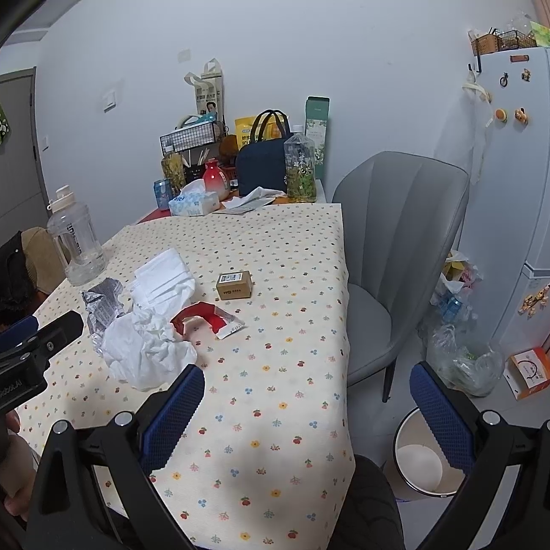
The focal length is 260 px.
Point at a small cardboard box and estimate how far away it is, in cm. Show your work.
Pixel: (234, 285)
Opposite edges: (233, 272), (235, 298)
Size in the image = √((235 - 233)² + (298 - 272)²) = 26 px
True size ≈ 3.8 cm
Distance = focal length × true size / size in the image = 260 × 3.8 / 26 = 38.0 cm
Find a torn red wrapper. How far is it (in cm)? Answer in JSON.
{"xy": [224, 323], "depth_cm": 32.2}
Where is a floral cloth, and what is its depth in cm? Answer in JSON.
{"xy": [259, 468], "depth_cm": 18.0}
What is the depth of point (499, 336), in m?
0.894
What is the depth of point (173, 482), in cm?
16.0
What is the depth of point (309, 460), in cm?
18.7
